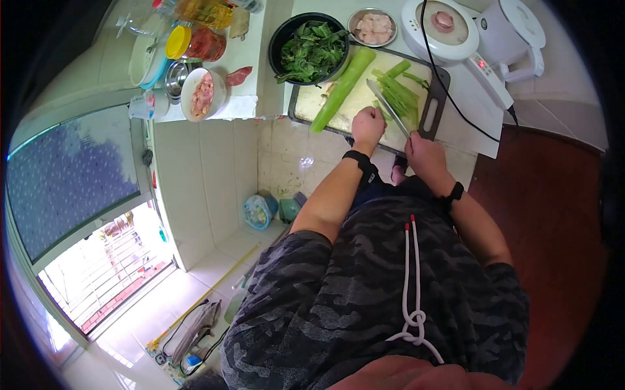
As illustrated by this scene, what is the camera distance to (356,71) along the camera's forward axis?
0.42m

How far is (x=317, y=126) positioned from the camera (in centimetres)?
52.1

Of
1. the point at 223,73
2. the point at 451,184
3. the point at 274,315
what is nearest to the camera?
the point at 274,315

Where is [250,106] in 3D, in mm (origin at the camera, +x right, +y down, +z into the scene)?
(-148, -234, 454)

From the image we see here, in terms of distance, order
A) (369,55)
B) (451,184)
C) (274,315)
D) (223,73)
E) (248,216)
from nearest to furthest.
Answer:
(274,315), (451,184), (369,55), (223,73), (248,216)

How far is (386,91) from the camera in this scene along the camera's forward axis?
43.5 cm

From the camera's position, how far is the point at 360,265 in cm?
24.8

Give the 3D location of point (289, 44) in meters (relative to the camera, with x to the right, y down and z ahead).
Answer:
(-0.051, -0.403, 0.407)

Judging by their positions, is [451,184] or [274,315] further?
[451,184]

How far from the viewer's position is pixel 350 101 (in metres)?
0.50

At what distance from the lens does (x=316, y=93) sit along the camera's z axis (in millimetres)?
516

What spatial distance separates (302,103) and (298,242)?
427 millimetres

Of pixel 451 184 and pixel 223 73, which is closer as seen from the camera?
pixel 451 184

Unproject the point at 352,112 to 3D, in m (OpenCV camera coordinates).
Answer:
(0.120, -0.238, 0.507)

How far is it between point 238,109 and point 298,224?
13.78 inches

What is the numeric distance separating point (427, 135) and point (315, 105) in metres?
0.33

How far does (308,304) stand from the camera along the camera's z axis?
207 millimetres

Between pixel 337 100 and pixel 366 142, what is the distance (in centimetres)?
15.2

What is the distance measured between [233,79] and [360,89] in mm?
342

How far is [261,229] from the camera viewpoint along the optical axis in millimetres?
1531

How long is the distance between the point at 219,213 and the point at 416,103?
1.25 metres

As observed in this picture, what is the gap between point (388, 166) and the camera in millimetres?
1174

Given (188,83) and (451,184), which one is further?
(188,83)
